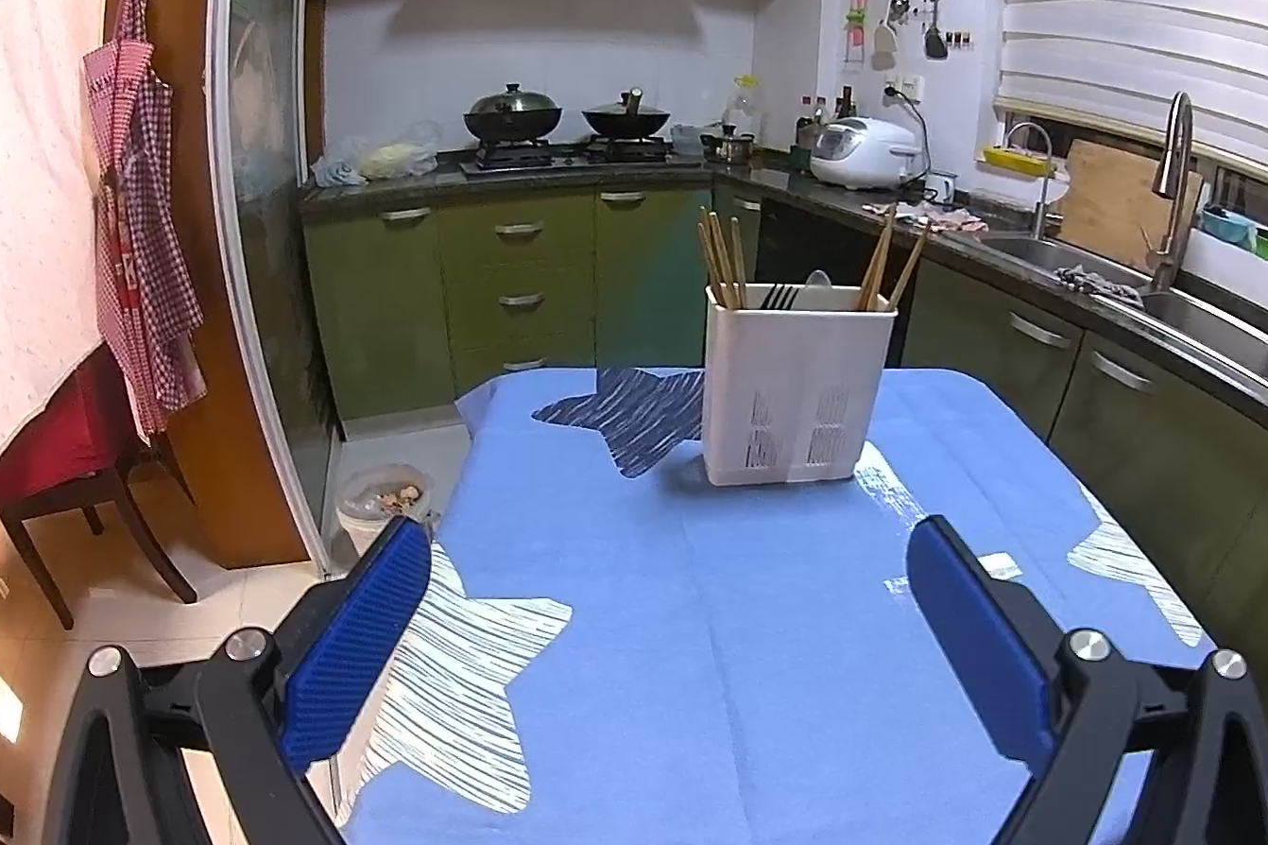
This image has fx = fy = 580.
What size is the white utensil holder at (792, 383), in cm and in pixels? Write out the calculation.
Actual size ≈ 16.3 cm
Opposite edges: (795, 481), (801, 287)
Size in pixels = √((801 − 795)² + (481 − 287)²) = 194 px
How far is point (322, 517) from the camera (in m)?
1.29
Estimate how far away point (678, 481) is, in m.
0.48
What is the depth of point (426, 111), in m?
1.83
